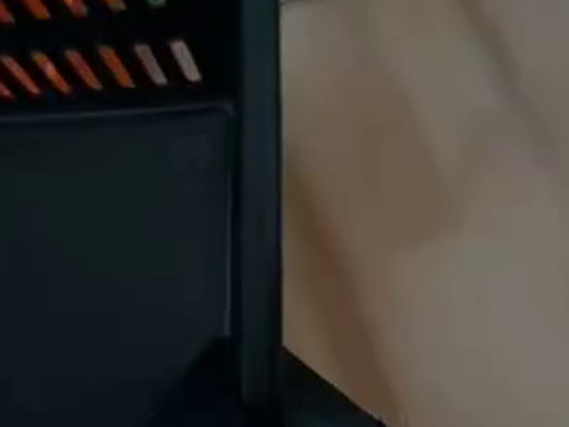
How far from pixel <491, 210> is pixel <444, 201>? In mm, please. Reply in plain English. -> 25 millimetres or so.
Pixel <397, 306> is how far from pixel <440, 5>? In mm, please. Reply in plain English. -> About 189 millimetres.
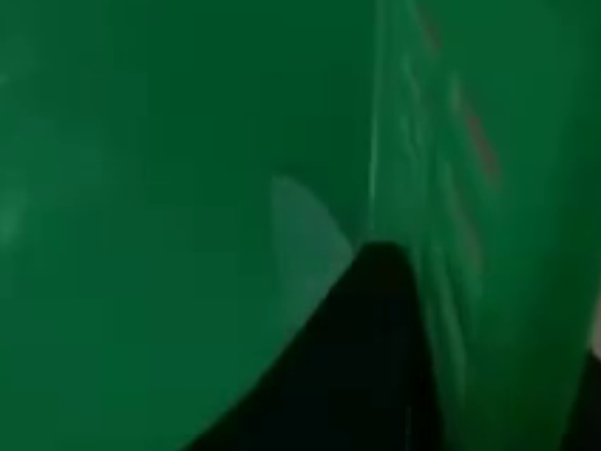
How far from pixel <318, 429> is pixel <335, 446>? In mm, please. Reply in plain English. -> 3 millimetres or so.
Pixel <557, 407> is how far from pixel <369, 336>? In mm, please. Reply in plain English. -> About 18 millimetres.
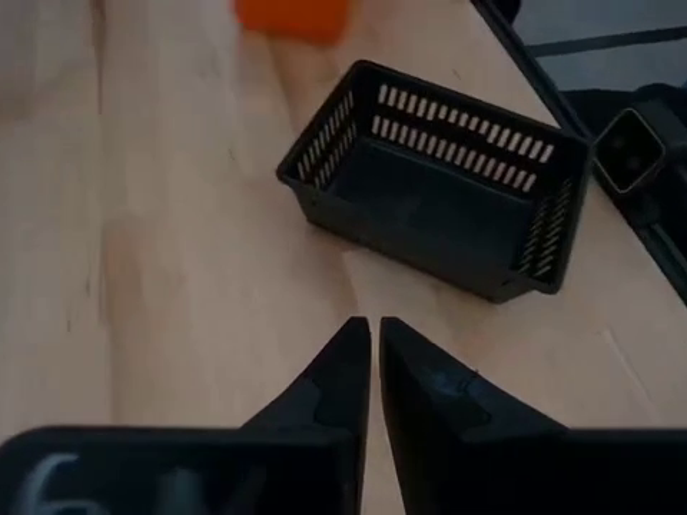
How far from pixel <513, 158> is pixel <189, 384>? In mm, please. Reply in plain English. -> 239 millimetres or so.
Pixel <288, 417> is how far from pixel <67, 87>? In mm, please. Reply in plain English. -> About 382 millimetres.
